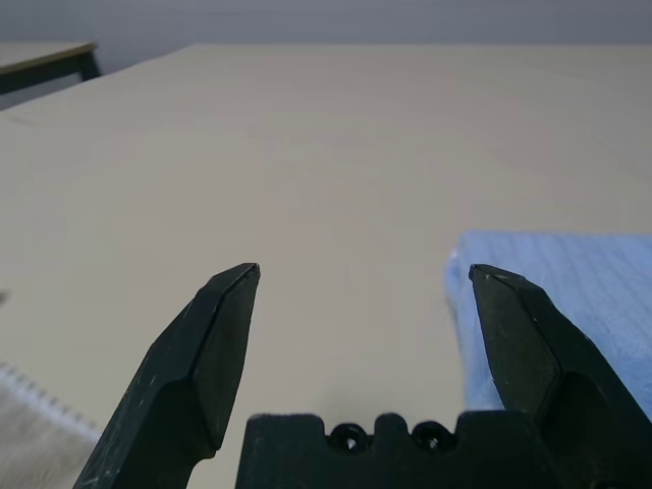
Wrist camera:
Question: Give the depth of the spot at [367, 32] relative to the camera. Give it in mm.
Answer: 941

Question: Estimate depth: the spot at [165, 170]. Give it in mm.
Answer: 451

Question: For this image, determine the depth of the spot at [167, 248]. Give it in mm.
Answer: 322

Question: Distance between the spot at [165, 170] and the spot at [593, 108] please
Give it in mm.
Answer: 559

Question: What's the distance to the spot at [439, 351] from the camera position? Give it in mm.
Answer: 222

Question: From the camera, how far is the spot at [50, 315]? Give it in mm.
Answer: 262

